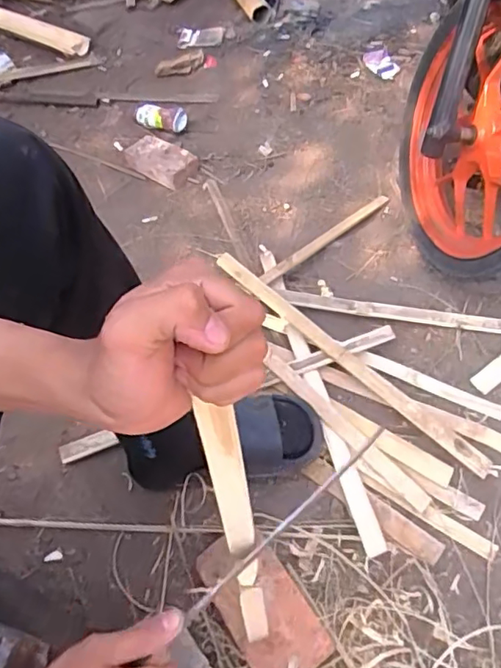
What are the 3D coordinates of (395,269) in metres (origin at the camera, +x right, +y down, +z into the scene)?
(0.265, -0.120, 0.988)

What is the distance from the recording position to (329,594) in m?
0.722

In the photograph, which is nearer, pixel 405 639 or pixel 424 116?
pixel 405 639

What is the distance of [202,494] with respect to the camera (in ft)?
2.589

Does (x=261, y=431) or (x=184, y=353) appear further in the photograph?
(x=261, y=431)

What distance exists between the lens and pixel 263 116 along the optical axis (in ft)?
4.060

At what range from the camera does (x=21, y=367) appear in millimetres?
306

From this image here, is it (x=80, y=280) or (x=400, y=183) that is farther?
(x=400, y=183)

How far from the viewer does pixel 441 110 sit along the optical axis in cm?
82.0

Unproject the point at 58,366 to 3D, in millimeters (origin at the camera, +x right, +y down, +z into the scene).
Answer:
(-100, 15, 304)

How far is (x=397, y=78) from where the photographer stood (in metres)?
1.261

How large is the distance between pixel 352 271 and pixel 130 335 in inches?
31.05

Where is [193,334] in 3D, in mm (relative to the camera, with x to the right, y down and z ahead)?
(-24, -1, 248)

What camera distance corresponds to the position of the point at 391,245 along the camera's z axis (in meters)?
1.011

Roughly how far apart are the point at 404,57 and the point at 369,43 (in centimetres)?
9.7

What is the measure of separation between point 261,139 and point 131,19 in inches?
29.04

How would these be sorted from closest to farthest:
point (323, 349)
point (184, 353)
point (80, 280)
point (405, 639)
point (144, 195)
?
point (184, 353)
point (80, 280)
point (405, 639)
point (323, 349)
point (144, 195)

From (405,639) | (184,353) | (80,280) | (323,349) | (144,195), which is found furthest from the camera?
(144,195)

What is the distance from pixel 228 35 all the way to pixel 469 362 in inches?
43.49

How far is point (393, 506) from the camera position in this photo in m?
0.759

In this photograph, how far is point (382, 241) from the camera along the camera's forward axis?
1.022m

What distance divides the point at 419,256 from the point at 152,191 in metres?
0.577

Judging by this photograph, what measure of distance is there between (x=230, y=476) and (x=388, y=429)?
18.12 inches
